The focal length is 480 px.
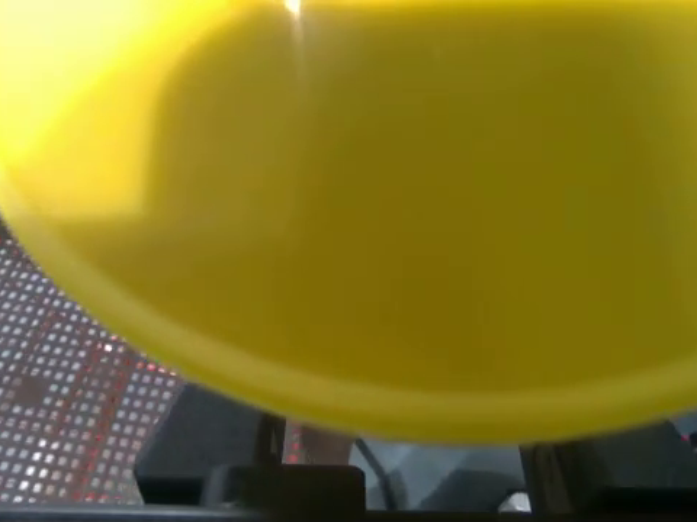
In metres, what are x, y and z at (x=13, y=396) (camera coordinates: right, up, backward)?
(-0.286, -0.116, -0.404)

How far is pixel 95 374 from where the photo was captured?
421mm

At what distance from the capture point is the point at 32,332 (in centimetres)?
42.7

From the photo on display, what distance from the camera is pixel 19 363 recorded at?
415 millimetres

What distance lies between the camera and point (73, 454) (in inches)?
15.43

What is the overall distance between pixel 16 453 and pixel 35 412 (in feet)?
0.108

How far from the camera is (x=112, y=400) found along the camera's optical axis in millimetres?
414

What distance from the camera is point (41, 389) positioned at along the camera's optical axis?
41.0cm

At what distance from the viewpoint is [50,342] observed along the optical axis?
1.398 feet

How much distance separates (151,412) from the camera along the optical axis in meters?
0.415

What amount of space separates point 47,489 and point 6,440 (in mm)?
55

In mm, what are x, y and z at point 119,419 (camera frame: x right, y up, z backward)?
(-198, -138, -409)

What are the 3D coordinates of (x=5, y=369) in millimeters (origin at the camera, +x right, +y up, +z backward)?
(-299, -94, -412)

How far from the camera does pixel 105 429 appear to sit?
1.325 ft
